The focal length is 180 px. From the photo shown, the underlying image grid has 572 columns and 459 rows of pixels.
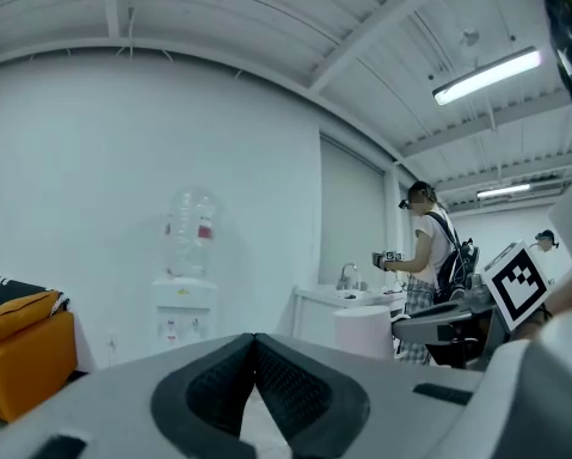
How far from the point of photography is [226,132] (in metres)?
1.32

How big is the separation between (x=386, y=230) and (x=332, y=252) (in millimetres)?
1336

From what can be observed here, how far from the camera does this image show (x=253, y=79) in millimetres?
1580

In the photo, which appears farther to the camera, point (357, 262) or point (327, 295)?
point (357, 262)

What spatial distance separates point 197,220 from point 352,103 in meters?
2.30

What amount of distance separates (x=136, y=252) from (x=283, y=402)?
3.970ft

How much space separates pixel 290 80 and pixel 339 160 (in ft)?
3.64

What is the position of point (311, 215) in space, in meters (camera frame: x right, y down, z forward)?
(0.227, -0.125, 1.648)

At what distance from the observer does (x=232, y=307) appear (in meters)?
1.14

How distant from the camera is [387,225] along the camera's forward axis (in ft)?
8.98

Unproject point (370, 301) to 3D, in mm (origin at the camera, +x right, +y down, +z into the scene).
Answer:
(603, 487, 1172)

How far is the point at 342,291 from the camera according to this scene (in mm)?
1619

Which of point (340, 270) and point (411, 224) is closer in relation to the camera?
point (340, 270)

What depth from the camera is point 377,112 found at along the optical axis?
2.12 metres

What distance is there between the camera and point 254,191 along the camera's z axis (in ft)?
4.50

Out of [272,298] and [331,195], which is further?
[331,195]

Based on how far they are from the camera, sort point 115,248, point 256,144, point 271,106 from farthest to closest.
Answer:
point 271,106, point 256,144, point 115,248

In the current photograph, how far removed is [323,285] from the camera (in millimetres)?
1751

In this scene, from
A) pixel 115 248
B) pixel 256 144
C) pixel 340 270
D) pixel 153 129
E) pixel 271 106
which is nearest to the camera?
pixel 115 248

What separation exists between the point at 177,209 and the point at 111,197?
553 mm

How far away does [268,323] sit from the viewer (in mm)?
1262

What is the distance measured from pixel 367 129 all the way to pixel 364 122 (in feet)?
0.54

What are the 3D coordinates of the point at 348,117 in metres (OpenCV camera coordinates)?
(0.790, -1.365, 2.060)
